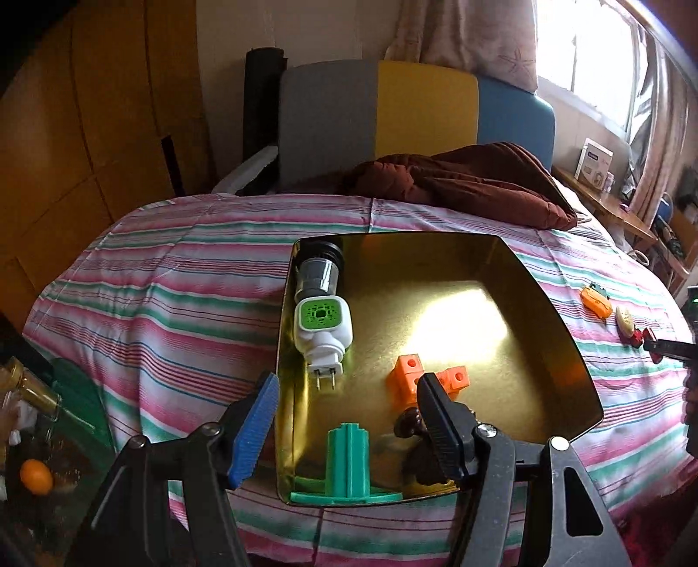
pixel (159, 315) / pixel (222, 408) distance (inches): 6.8
pixel (128, 190) z-depth (inches): 26.4
pixel (171, 491) compared to pixel (159, 315), nearer: pixel (171, 491)
pixel (168, 256) camera range (inches): 15.2
lens-to-pixel (339, 516) distance (inches): 6.2
farthest of pixel (358, 531) and pixel (222, 408): pixel (222, 408)
distance pixel (358, 531) to pixel (128, 190) (inches): 44.4
